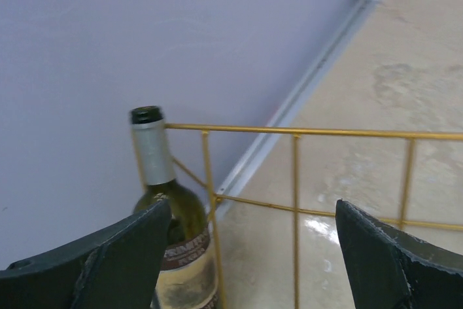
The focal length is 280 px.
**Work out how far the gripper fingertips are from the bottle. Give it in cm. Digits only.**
18.2

